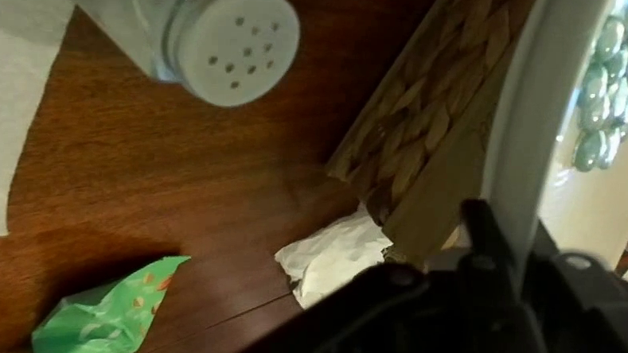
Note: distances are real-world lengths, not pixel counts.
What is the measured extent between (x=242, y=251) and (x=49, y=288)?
143 millimetres

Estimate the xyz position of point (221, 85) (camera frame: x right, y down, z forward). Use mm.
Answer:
(-27, -28, 181)

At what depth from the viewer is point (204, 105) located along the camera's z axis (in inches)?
13.10

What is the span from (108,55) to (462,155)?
0.696 ft

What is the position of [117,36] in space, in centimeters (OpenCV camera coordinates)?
(-6.3, -4.5, 19.9)

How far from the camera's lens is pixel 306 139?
16.30 inches

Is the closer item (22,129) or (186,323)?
(22,129)

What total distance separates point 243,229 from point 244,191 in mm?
42

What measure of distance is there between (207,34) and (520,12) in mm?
256

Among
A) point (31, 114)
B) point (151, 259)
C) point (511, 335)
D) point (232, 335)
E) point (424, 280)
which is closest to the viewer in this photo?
point (511, 335)

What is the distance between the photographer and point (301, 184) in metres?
0.449

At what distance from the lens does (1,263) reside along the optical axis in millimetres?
316

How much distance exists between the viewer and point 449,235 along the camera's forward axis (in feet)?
1.202

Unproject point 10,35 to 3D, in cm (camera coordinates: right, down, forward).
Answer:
(-11.6, -5.5, 24.3)

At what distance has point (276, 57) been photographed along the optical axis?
0.188 meters

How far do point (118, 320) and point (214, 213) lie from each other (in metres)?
0.087

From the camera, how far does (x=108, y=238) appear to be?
0.354m

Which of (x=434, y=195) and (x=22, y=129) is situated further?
(x=434, y=195)

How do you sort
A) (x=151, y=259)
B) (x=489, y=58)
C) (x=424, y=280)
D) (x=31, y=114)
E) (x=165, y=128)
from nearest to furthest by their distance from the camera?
(x=424, y=280) < (x=31, y=114) < (x=165, y=128) < (x=489, y=58) < (x=151, y=259)

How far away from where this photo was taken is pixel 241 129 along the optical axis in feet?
1.195

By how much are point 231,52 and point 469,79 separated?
235 millimetres

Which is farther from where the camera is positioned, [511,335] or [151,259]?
[151,259]

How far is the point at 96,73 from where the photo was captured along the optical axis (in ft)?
0.913
